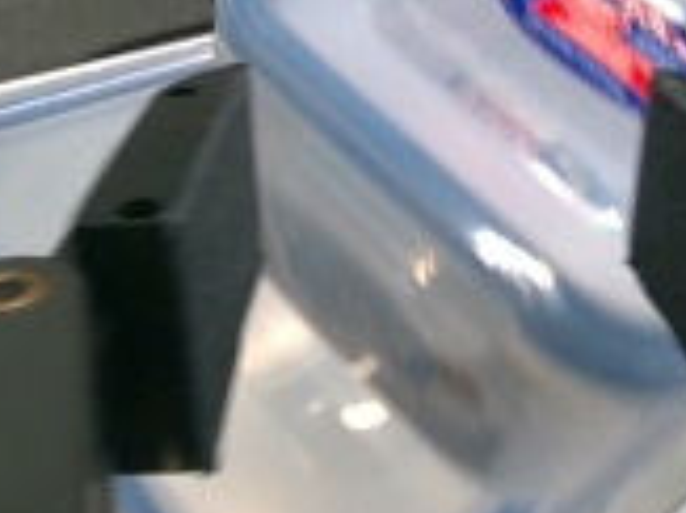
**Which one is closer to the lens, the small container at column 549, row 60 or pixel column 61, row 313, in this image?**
From the camera's viewpoint, the closer of the small container at column 549, row 60 and pixel column 61, row 313 is pixel column 61, row 313.

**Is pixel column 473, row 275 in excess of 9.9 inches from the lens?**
No

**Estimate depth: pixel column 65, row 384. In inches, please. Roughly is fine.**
Pixel column 65, row 384 sits 3 inches from the camera.

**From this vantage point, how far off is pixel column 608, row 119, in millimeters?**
In this image, the depth of pixel column 608, row 119 is roughly 132 millimeters.

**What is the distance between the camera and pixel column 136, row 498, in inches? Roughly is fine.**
The distance from the camera to pixel column 136, row 498 is 5 inches.

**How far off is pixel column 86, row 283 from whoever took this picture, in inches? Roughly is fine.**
The depth of pixel column 86, row 283 is 3 inches.

